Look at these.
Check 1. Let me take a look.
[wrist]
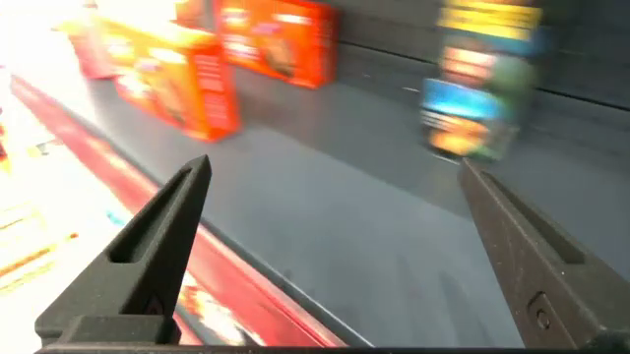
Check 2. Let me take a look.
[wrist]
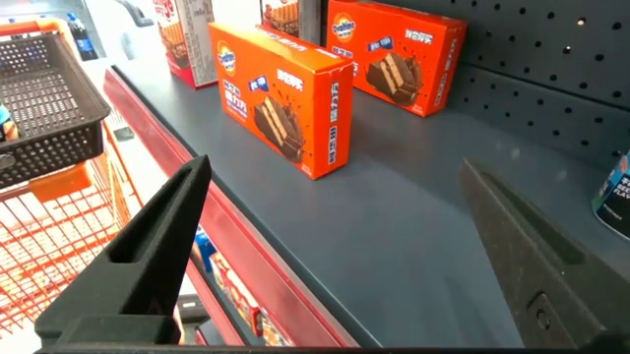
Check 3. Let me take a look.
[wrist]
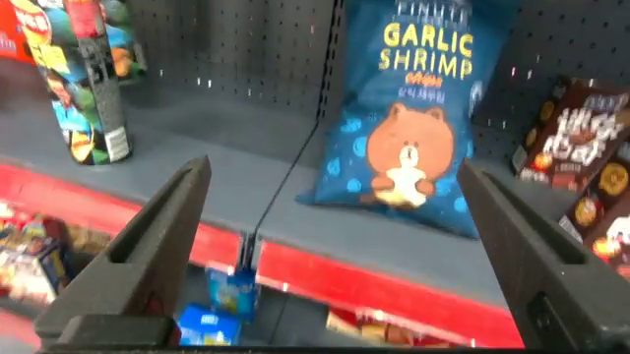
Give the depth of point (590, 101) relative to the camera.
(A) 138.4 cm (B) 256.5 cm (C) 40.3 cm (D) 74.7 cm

C

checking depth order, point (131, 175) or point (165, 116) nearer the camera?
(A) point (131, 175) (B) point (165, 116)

A

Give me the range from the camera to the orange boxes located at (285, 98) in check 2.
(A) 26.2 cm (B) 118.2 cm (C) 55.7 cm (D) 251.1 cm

A

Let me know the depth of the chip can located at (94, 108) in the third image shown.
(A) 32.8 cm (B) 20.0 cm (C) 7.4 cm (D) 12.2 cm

A

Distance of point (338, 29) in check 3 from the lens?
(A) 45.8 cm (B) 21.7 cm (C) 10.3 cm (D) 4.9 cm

A

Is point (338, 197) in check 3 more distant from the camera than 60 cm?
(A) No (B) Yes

A

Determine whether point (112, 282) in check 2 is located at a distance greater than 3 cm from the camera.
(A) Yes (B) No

A

